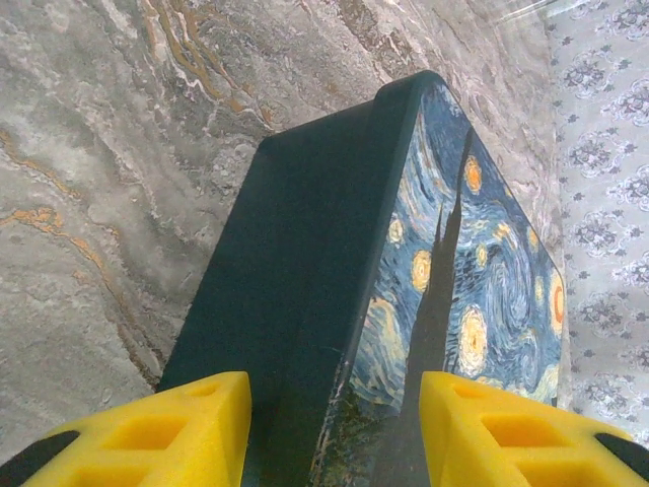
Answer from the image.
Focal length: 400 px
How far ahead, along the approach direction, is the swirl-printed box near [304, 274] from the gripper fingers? 2.5 cm along the approach axis.
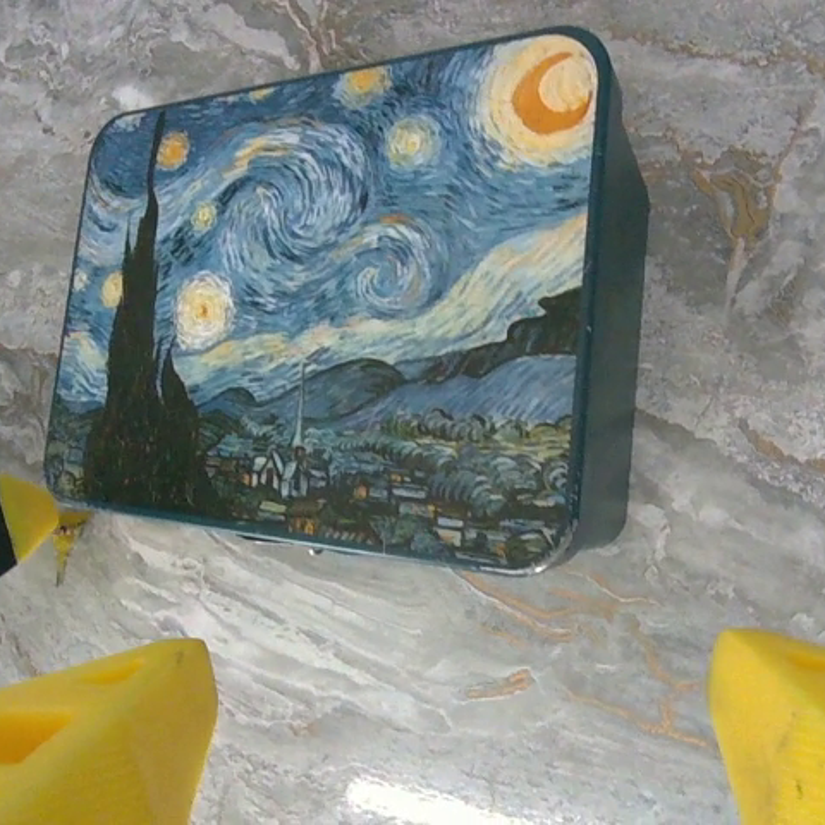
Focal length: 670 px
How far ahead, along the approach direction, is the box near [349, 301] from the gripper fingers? 9.9 cm along the approach axis.
